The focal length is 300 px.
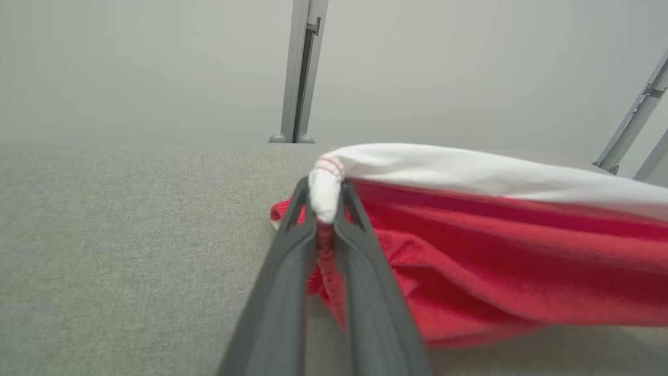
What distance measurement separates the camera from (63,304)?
173 millimetres

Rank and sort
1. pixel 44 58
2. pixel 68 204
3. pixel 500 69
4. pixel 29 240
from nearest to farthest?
pixel 29 240, pixel 68 204, pixel 44 58, pixel 500 69

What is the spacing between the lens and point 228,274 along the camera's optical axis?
8.21 inches

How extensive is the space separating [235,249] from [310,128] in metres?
0.526

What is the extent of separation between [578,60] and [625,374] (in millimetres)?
870

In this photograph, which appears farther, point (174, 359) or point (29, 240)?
point (29, 240)

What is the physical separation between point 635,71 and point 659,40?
100 millimetres

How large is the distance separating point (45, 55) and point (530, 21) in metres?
1.012

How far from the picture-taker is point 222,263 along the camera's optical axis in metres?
0.215

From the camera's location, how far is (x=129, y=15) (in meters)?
0.499

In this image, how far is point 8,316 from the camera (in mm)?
161

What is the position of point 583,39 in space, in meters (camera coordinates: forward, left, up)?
(0.734, -0.646, 0.384)

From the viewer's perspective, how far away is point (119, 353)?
0.159 metres

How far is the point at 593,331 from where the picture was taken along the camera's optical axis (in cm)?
22.1

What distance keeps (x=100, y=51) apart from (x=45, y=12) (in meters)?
0.095

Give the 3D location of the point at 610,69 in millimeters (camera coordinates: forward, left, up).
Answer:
(809, -786, 335)

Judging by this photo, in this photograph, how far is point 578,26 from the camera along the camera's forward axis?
713mm

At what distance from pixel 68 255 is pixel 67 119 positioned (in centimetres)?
53.9

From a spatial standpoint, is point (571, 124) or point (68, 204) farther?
point (571, 124)

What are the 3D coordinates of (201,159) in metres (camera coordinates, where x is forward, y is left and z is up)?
(0.333, 0.146, 0.031)

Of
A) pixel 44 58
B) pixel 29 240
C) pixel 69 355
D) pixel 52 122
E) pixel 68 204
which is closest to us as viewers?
pixel 69 355

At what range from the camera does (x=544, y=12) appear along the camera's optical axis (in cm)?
67.4

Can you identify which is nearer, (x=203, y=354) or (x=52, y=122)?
(x=203, y=354)
